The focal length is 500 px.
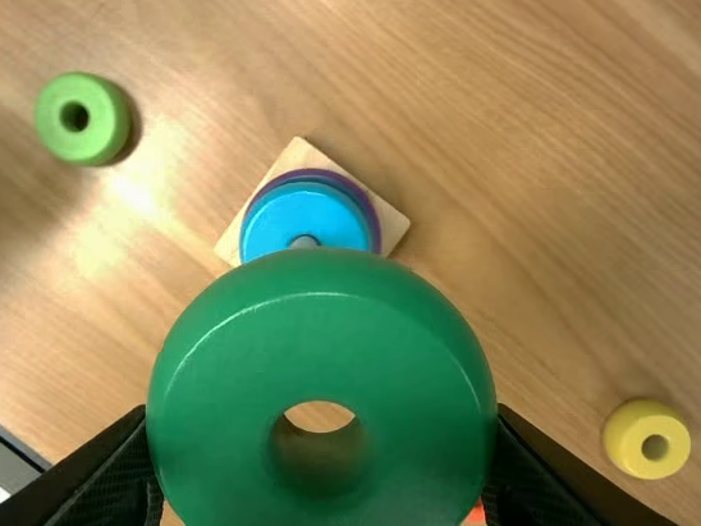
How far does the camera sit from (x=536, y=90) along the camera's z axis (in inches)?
11.69

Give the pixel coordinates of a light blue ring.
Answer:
(301, 214)

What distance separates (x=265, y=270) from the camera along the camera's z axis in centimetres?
8.0

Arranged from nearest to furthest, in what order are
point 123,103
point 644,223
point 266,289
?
point 266,289, point 123,103, point 644,223

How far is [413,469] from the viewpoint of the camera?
8.2cm

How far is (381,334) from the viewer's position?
76 mm

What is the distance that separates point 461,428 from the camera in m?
0.082

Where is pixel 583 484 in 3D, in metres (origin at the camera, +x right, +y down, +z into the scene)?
(0.029, 0.028, 0.064)

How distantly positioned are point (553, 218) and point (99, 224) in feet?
0.921

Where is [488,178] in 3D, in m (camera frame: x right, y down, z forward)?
(0.083, -0.051, 0.305)

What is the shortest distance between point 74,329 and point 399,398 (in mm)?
297

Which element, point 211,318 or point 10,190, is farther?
point 10,190

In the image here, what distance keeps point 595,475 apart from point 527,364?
10.74 inches

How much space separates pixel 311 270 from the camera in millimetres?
79

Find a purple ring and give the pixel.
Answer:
(340, 178)

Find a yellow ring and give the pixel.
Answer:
(647, 440)

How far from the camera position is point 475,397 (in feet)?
0.265

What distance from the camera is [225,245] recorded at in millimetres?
287

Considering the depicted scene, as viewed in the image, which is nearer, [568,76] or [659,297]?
[568,76]
